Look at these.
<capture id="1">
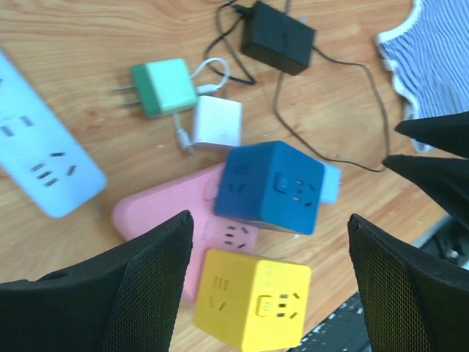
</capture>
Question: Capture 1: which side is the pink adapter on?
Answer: left

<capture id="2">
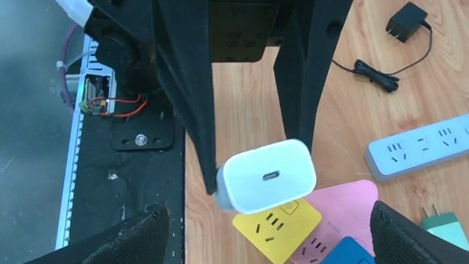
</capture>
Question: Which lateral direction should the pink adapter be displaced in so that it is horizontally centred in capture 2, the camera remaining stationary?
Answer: left

